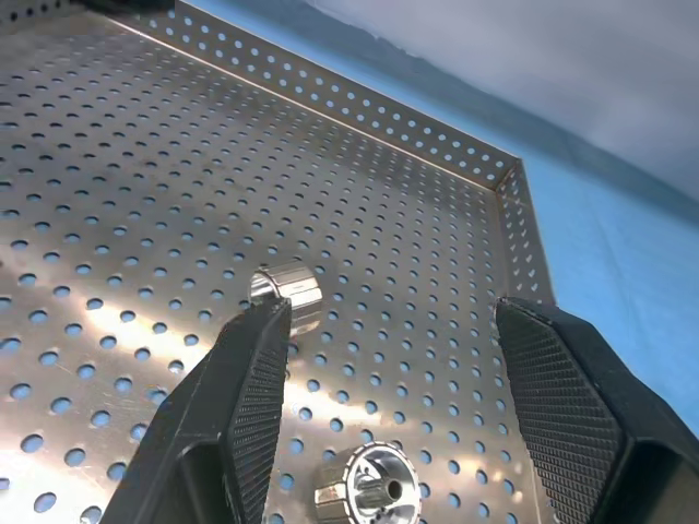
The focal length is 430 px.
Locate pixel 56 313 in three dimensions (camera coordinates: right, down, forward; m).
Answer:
(-0.121, 0.023, 0.183)

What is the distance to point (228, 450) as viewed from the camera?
0.06 meters

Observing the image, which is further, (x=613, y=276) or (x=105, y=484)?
(x=613, y=276)

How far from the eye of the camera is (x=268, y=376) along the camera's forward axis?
8.2cm

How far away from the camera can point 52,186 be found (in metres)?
0.23

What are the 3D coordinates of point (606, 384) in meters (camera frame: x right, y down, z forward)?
(0.041, 0.019, 0.067)

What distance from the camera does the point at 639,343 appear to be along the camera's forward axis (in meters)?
0.34

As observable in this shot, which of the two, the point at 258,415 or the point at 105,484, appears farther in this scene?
the point at 105,484

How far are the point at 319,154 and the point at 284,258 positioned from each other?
0.394 ft

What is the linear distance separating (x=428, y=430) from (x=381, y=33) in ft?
1.86

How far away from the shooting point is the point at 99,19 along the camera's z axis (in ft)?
1.17

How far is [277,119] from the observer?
1.167ft

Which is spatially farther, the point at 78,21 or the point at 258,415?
the point at 78,21

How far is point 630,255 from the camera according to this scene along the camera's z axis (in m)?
0.44

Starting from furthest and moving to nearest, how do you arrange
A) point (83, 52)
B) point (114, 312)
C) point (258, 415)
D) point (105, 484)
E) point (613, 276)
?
point (613, 276)
point (83, 52)
point (114, 312)
point (105, 484)
point (258, 415)

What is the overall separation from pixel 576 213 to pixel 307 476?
412mm

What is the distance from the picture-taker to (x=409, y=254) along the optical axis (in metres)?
0.30

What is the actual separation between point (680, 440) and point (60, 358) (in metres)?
0.19

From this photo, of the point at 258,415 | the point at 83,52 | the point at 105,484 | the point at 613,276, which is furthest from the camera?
the point at 613,276

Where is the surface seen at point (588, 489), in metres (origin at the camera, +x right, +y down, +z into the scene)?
(0.038, 0.036, 0.067)

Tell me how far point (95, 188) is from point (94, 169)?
0.62 inches

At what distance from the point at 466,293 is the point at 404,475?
0.514 ft

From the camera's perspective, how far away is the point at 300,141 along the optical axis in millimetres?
343
